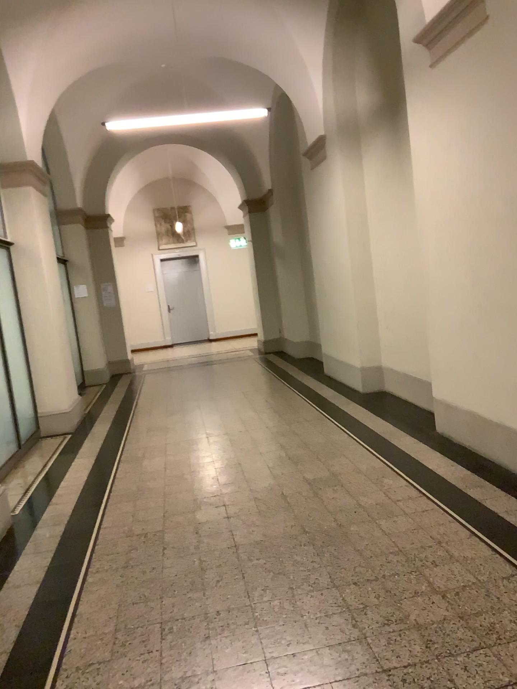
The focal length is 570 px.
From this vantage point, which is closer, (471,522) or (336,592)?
(336,592)

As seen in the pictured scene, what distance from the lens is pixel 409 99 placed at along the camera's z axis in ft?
14.9

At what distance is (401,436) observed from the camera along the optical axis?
15.5 feet

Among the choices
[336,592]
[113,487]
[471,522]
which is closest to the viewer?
[336,592]

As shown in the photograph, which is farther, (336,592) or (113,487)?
(113,487)

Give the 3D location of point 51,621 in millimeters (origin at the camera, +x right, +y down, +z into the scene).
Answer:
(-942, 1301, 2621)

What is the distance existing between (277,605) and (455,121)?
10.5 ft

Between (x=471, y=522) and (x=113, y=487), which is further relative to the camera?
(x=113, y=487)

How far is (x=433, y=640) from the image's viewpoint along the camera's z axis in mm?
2172

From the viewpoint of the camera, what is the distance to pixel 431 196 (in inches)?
173

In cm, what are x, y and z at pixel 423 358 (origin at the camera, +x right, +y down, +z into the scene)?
(142, 18, 493)

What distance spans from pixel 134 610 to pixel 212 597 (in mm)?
360

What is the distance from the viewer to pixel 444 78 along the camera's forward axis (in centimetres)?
393

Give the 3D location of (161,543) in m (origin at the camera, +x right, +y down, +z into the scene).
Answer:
(-0.55, 1.19, 3.29)

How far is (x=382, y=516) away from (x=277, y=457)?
1.44 metres

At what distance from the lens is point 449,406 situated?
4469 mm

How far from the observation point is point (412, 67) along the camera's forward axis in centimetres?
444

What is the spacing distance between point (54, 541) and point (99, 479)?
1.04 meters

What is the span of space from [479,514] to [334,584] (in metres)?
1.03

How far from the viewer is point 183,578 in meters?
2.87

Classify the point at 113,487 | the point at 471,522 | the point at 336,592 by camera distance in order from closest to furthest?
the point at 336,592, the point at 471,522, the point at 113,487

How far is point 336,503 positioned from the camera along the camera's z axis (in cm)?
357

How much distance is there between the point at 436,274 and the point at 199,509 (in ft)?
8.19
